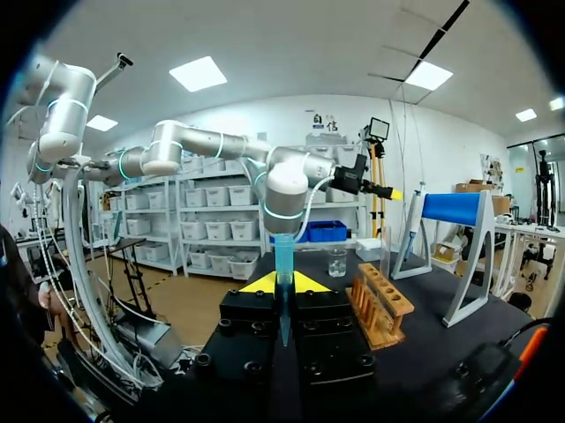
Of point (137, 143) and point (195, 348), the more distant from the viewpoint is point (137, 143).
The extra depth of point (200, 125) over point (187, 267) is 0.44 meters.
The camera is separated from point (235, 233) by 2.13 meters.
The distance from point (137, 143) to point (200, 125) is 1.70 meters.
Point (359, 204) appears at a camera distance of 1.96 meters.
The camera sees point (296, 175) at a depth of 0.44 meters.
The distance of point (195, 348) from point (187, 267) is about 1.53 meters.
